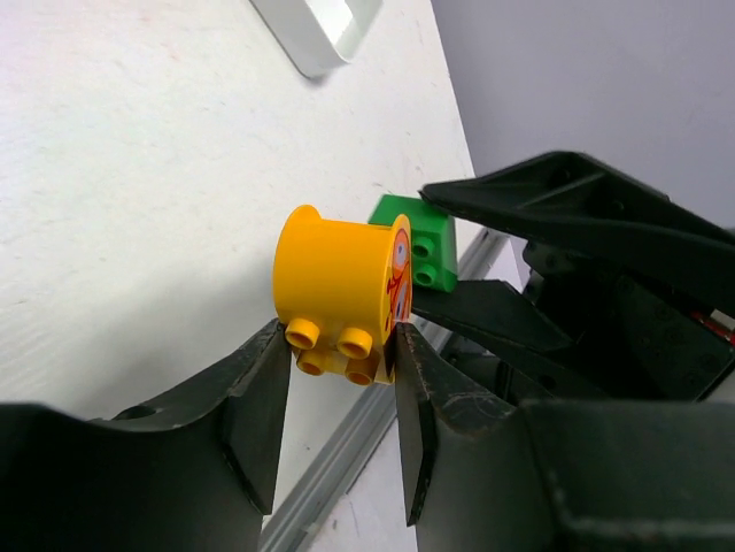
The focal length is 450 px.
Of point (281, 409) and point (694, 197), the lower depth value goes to point (281, 409).
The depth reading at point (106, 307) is 8.6 inches.
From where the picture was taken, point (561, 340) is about 8.1 inches away.
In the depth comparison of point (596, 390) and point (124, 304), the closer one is point (596, 390).
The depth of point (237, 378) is 3.7 inches.
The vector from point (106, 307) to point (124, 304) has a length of 0.4 inches.
